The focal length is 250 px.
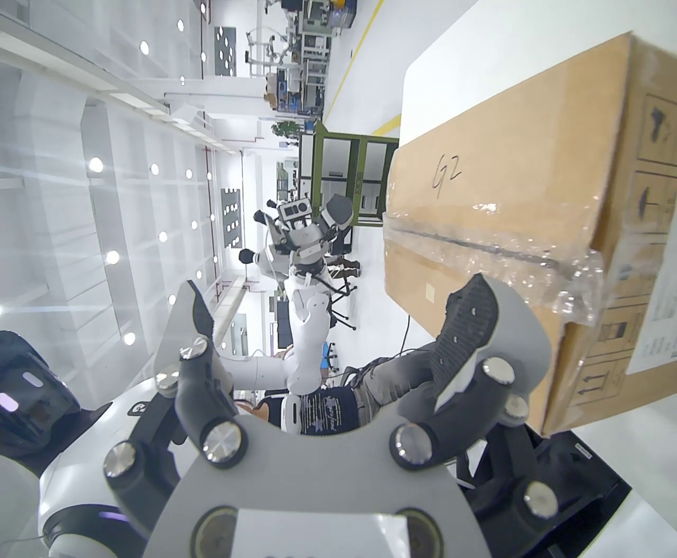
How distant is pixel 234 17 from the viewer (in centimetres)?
530.5

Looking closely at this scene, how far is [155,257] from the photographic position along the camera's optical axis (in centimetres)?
539.3

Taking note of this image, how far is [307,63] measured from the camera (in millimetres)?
5134

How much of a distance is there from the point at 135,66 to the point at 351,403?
6157mm

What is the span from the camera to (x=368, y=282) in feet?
10.014

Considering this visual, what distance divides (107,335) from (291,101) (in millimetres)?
6224

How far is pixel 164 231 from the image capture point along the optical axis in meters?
5.598

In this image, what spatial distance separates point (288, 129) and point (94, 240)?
4.697 m

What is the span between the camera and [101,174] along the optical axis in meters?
4.104

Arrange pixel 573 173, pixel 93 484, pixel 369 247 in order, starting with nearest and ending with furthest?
pixel 573 173 → pixel 93 484 → pixel 369 247

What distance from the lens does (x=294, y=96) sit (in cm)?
575.0

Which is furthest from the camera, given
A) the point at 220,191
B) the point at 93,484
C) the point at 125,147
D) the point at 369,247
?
the point at 220,191

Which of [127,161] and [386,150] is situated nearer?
[386,150]

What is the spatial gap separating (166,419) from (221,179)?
7.822 meters

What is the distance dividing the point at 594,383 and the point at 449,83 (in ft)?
1.944

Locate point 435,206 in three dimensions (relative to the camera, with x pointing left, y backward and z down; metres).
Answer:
(-0.117, -0.273, -0.073)

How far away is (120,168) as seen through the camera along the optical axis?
4.447 m

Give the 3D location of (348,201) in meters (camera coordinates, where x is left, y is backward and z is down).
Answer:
(-0.033, -0.416, -0.117)

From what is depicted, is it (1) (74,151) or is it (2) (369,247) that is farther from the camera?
(1) (74,151)

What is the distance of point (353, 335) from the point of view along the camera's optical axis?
358.0 cm

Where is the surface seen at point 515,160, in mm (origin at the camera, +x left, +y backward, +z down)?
(-132, -168, -79)

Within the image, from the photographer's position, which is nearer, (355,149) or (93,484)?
(93,484)

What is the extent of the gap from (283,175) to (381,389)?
20.489 ft
